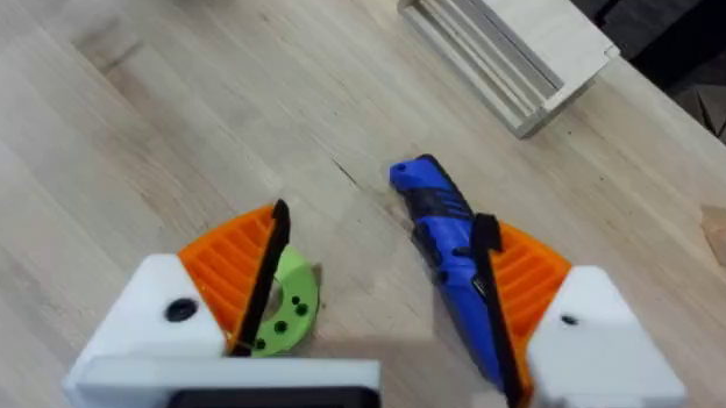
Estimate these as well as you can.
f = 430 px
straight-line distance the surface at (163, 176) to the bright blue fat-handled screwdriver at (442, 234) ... 233 mm
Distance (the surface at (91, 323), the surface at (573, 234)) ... 402 mm
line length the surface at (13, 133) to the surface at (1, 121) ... 14 mm
